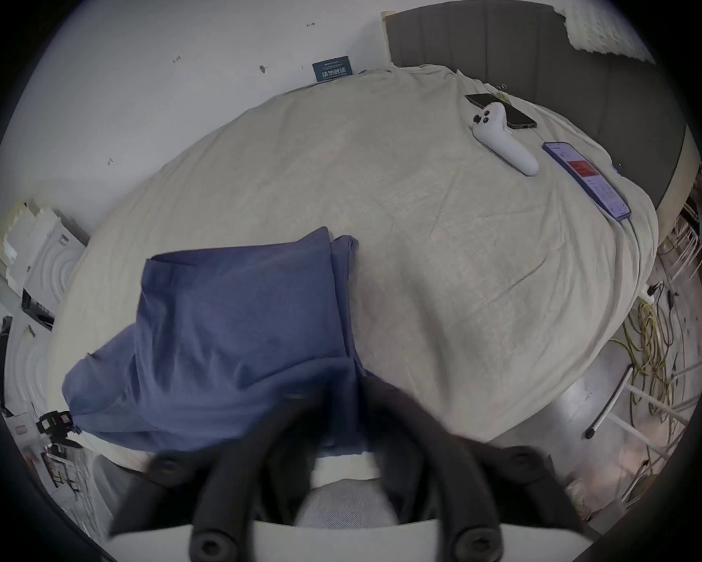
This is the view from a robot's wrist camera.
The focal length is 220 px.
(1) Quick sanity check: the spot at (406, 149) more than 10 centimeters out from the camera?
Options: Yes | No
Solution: Yes
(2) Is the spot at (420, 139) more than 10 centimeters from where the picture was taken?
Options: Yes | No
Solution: Yes
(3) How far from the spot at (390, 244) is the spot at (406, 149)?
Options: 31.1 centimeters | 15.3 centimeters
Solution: 15.3 centimeters
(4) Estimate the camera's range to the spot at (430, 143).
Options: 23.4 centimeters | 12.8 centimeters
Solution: 23.4 centimeters
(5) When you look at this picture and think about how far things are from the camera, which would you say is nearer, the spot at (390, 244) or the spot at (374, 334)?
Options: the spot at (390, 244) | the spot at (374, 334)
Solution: the spot at (374, 334)
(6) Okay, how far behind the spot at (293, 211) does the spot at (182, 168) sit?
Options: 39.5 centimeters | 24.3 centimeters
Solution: 24.3 centimeters
